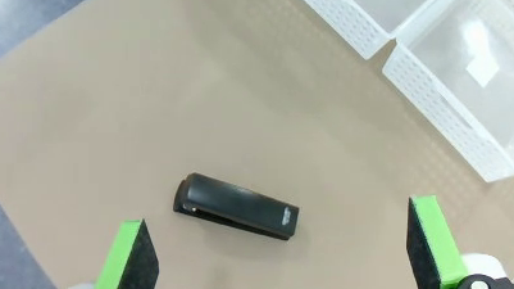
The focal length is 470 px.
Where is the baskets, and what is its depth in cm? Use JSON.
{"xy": [327, 4], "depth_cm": 54.4}
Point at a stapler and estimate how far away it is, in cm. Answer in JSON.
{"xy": [237, 208], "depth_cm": 41.3}
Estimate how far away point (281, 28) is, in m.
0.56
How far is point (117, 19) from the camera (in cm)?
53.3
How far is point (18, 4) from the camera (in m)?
1.55
